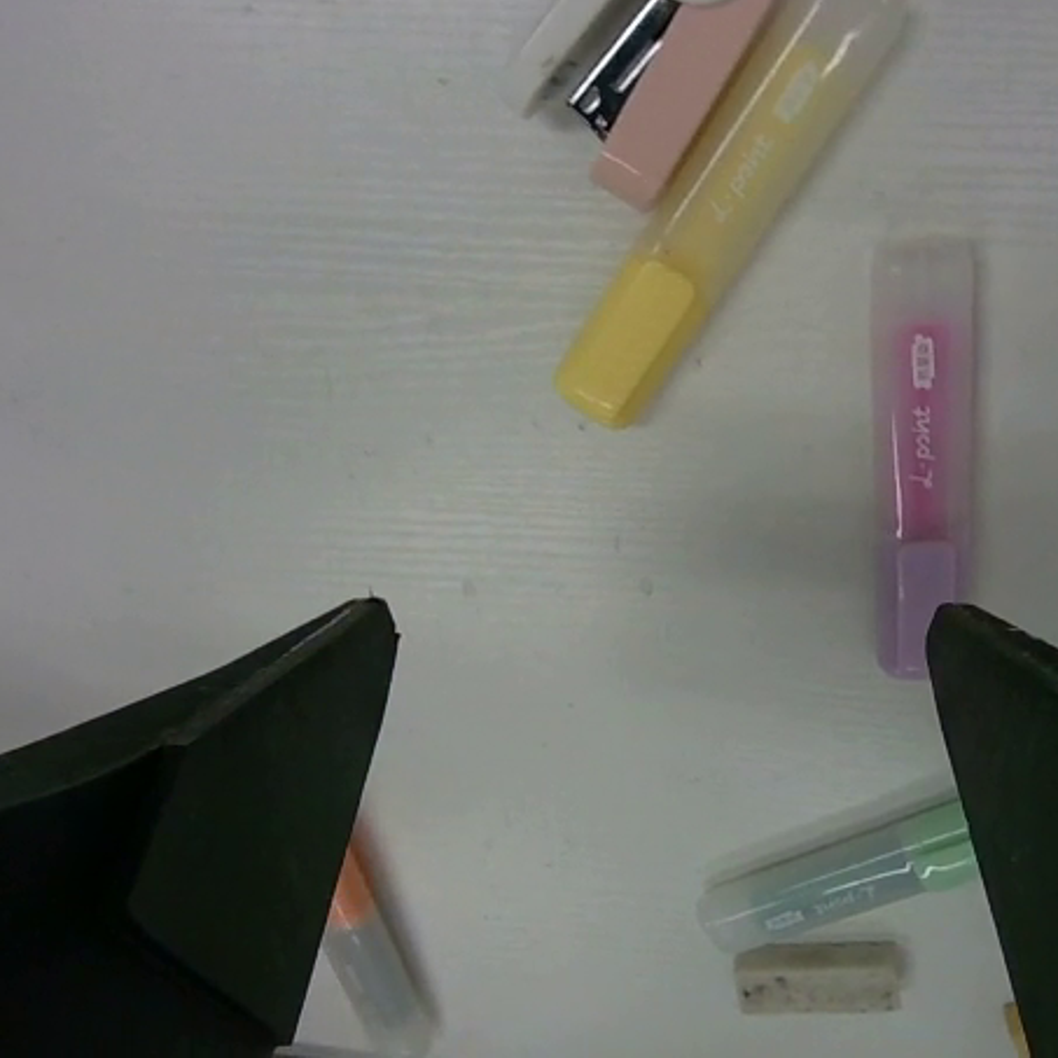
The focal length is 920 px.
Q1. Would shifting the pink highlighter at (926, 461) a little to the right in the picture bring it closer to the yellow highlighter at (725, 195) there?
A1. no

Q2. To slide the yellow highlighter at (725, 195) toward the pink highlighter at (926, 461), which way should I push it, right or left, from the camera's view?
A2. right

